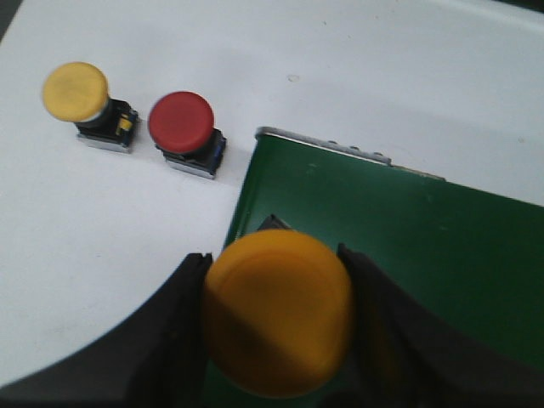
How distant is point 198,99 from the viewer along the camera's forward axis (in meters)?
0.244

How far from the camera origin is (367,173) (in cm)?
24.0

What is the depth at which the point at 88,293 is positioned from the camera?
0.289 metres

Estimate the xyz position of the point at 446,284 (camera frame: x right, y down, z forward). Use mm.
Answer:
(94, 54, 227)

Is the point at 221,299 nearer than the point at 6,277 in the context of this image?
Yes

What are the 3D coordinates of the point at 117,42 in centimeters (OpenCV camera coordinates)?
(-12.4, -11.3, 33.5)

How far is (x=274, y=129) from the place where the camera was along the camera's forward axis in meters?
0.245

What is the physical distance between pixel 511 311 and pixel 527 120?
167 millimetres

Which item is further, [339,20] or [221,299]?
[339,20]

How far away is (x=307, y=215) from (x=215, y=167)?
0.090 m

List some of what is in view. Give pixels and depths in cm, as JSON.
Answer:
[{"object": "spare yellow button", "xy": [86, 101], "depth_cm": 24.2}, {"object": "white table", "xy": [103, 239], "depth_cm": 29.8}]

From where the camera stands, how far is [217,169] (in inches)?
12.20

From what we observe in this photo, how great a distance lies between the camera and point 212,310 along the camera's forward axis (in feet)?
0.332

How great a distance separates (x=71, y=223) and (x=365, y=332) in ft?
0.857

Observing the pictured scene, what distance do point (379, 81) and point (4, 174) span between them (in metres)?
0.291

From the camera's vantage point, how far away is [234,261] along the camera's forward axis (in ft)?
0.337

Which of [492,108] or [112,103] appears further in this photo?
[492,108]

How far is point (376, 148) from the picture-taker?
1.034ft
